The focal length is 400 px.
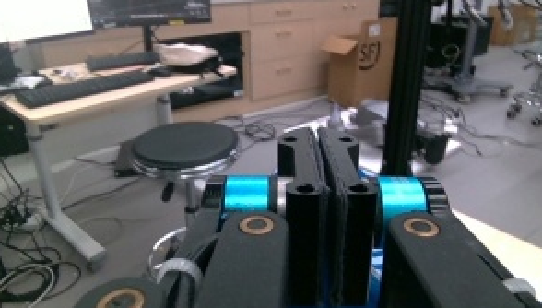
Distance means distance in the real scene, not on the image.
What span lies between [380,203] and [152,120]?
1.893 metres

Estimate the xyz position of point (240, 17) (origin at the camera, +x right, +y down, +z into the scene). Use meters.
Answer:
(-0.206, -0.929, 2.702)

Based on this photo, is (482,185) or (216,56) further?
(482,185)

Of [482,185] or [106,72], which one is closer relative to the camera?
[106,72]

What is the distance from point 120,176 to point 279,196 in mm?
2211

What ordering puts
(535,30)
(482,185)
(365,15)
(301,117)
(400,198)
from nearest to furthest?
(400,198) < (482,185) < (301,117) < (365,15) < (535,30)

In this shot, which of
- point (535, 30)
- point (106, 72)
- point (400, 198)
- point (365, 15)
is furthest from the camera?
point (535, 30)

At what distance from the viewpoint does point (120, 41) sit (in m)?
2.269

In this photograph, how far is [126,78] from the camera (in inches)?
57.42

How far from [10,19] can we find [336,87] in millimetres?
2271

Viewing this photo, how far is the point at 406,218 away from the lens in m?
0.074

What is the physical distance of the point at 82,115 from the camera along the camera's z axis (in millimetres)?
1224

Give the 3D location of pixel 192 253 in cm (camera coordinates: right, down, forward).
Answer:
(-1.4, 1.7, 7.1)

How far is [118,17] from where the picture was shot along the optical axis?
5.357ft

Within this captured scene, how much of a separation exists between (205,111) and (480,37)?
258.9 centimetres

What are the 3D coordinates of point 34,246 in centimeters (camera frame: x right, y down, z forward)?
(-94.6, 36.8, 161.4)

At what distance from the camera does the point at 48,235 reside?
1677mm

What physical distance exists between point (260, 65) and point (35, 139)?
1.732 m

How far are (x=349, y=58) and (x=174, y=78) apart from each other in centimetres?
175.6

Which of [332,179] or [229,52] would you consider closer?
[332,179]

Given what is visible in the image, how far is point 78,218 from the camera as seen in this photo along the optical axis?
1.800 meters

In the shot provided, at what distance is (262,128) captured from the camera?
2.745 meters

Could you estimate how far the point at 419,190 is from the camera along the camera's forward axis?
0.287 feet
